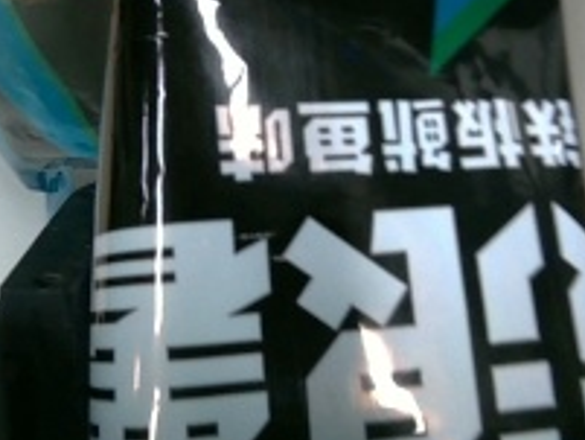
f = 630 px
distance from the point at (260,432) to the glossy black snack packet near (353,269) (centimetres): 1.7
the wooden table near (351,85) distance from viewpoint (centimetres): No wooden table visible
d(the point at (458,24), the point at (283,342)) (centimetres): 3.6
